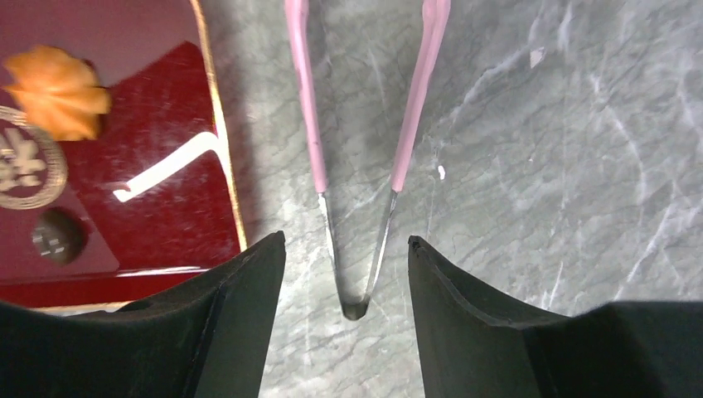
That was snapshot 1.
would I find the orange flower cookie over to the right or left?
Left
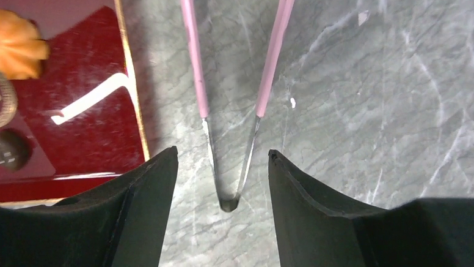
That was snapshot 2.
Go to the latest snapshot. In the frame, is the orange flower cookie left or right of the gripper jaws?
Left
